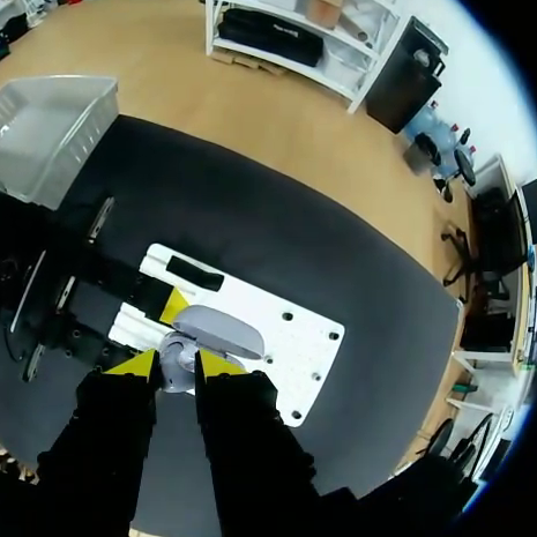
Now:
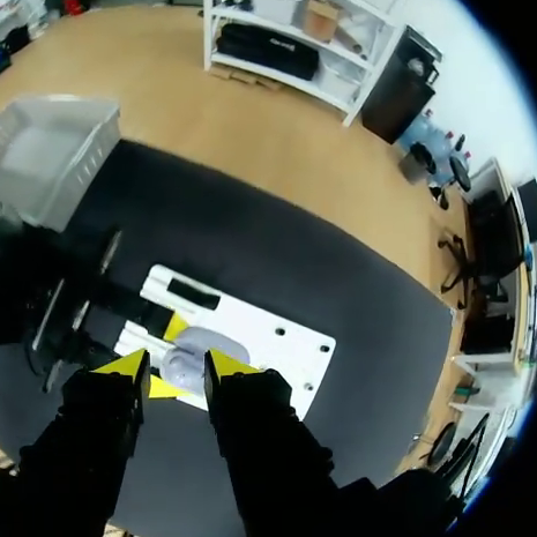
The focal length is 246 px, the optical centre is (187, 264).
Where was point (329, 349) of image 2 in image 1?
[338, 336]
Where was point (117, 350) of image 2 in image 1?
[112, 336]
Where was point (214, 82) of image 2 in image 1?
[216, 66]
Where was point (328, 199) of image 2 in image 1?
[332, 185]
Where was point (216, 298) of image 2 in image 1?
[219, 279]
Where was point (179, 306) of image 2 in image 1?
[179, 287]
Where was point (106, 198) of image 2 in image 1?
[103, 174]
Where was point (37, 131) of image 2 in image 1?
[33, 110]
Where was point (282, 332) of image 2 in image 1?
[289, 316]
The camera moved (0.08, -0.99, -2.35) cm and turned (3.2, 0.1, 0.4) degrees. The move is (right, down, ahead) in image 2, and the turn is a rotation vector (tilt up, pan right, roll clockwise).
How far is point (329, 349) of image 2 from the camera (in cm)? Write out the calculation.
Match in image 1: (338, 336)
Lens distortion: too large to triangulate
Estimated depth ~ 30.3 cm
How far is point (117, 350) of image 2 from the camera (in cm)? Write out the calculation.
Match in image 1: (112, 336)
Lens distortion: too large to triangulate
Estimated depth ~ 31.6 cm
